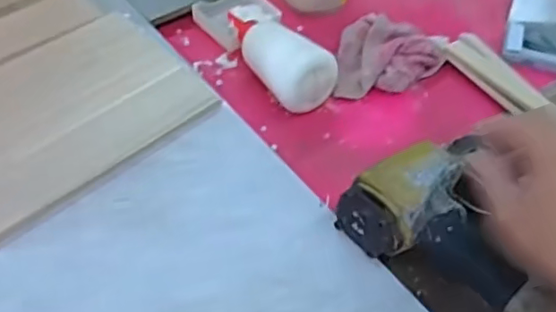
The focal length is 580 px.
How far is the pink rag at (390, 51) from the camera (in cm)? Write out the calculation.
Endpoints: (336, 58), (445, 58)
Real size ≈ 11.3 cm
Size in the image = 445 - 336 = 109 px
Distance from the camera = focal length * real size / size in the image = 580 * 11.3 / 109 = 60.1 cm
